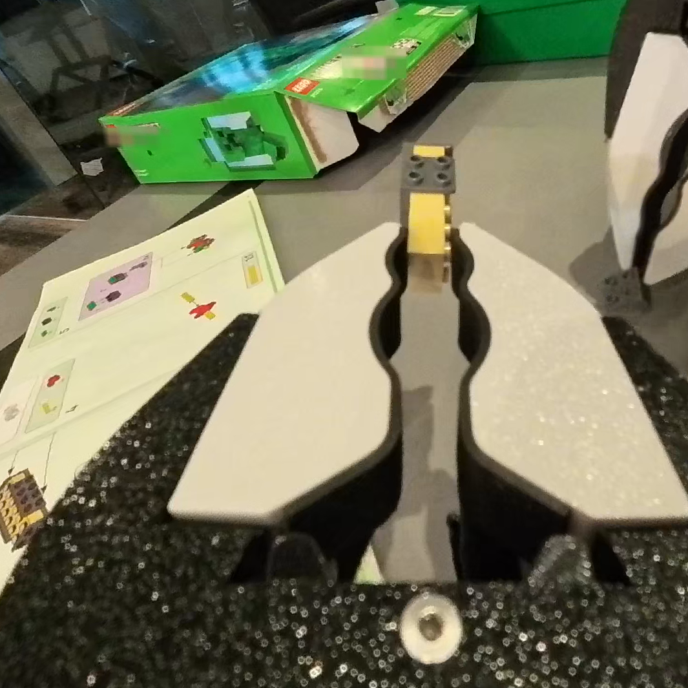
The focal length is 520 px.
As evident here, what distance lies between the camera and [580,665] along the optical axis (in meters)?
0.049

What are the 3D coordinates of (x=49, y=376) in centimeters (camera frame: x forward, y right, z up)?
(34.5, -16.5, -1.3)

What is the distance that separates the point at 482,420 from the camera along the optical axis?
0.248 ft

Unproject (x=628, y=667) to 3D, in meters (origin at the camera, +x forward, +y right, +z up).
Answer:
(0.049, 0.027, -0.029)

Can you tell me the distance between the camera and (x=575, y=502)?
65 mm

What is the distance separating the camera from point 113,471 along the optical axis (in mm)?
77

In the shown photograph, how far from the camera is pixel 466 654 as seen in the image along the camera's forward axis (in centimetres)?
5.2

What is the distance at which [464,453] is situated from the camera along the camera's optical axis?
75 mm

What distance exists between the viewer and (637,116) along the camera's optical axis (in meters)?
0.174

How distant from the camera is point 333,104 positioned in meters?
0.355

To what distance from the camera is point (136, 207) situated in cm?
54.1
